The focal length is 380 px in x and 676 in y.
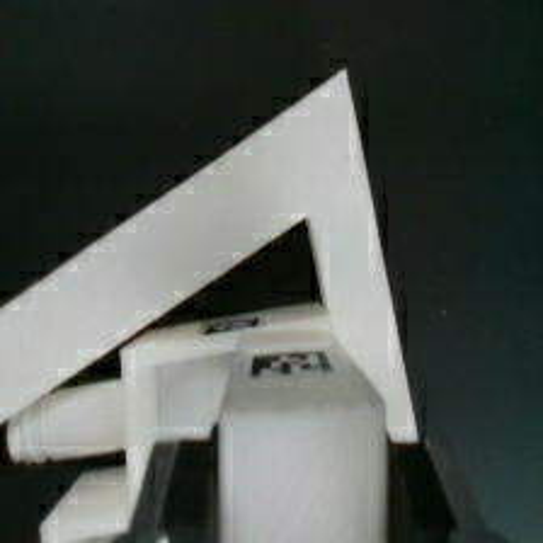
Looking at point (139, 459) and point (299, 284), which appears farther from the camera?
point (299, 284)

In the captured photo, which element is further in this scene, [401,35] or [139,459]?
[401,35]

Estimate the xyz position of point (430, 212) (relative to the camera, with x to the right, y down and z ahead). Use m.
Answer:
(0.063, -0.013, 0.155)

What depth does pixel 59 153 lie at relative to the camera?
150 millimetres

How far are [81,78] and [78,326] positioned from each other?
56 mm

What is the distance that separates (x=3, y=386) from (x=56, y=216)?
4.2cm

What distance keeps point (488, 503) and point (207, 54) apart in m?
0.159

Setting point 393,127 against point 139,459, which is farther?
point 393,127

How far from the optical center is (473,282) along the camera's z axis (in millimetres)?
158

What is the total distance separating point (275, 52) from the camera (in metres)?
0.148

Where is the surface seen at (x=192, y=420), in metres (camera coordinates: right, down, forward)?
(-0.030, 0.031, 0.138)

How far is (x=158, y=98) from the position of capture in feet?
0.489

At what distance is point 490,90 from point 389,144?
1.62 inches

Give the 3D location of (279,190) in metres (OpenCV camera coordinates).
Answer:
(0.002, -0.014, 0.124)

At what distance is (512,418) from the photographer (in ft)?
0.539

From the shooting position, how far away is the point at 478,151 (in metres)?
0.153

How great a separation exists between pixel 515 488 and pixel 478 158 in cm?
8.3

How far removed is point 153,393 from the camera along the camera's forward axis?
13.9 centimetres

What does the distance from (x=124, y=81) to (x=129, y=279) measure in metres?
0.049

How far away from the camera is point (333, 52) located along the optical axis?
0.149 metres

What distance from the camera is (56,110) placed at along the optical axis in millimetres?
149
